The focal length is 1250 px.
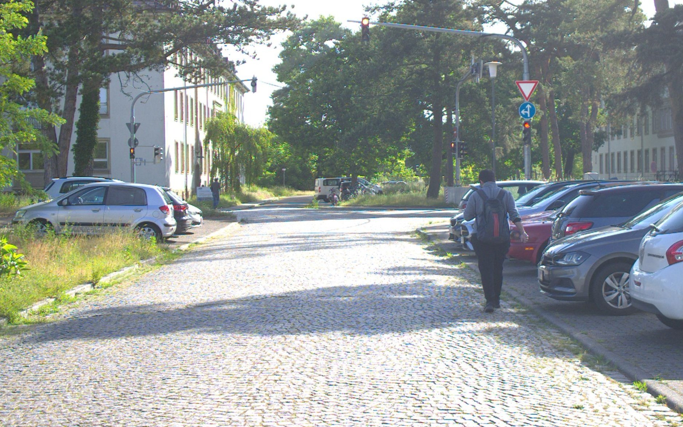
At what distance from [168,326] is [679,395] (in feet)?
19.2

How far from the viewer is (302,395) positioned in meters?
8.90

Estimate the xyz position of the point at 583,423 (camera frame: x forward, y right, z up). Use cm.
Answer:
(808, 156, -134)

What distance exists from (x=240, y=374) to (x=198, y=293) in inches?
292

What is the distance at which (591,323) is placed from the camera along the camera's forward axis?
45.4 ft

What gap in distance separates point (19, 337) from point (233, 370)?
377 cm

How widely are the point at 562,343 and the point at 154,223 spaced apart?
17961 millimetres

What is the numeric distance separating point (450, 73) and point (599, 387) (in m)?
65.5

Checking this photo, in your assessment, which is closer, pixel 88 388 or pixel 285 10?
pixel 88 388

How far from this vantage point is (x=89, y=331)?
12977 mm

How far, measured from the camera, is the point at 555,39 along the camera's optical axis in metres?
62.3

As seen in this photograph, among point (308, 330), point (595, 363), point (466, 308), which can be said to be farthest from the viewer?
point (466, 308)

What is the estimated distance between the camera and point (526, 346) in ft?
39.2

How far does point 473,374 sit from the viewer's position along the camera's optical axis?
9.82m

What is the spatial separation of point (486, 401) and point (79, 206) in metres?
21.6

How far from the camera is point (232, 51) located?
168ft

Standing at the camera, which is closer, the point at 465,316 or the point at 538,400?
the point at 538,400

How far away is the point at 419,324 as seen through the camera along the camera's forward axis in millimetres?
13359

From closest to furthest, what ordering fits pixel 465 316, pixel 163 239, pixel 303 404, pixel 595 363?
pixel 303 404
pixel 595 363
pixel 465 316
pixel 163 239

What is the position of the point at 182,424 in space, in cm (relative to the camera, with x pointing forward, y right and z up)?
(784, -100, -131)

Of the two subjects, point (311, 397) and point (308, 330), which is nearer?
point (311, 397)

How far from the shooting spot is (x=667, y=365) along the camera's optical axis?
1083 centimetres

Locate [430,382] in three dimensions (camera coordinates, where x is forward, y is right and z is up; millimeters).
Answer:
(9456, 673, -1267)
